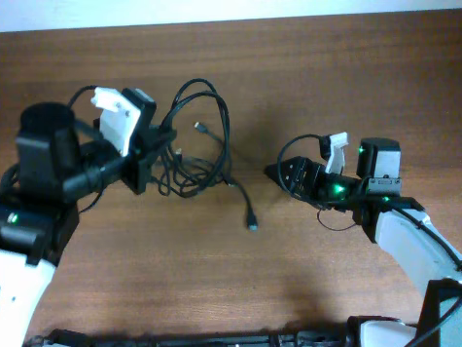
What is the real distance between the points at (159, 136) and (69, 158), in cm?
14.8
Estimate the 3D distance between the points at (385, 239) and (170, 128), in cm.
33.5
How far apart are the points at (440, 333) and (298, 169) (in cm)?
36.6
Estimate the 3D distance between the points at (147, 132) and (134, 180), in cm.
6.8
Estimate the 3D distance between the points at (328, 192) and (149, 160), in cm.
35.2
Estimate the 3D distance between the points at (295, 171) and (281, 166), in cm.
3.1
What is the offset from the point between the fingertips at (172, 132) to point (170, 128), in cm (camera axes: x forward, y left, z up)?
-0.7, 0.2, 0.5
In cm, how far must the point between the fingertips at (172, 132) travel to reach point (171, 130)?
1.4
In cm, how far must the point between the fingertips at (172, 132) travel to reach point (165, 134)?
2.5
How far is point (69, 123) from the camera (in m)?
0.469
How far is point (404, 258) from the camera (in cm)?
56.4
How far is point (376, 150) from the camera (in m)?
0.675
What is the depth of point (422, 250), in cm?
52.5
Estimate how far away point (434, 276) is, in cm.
48.0
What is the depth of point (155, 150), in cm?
62.1
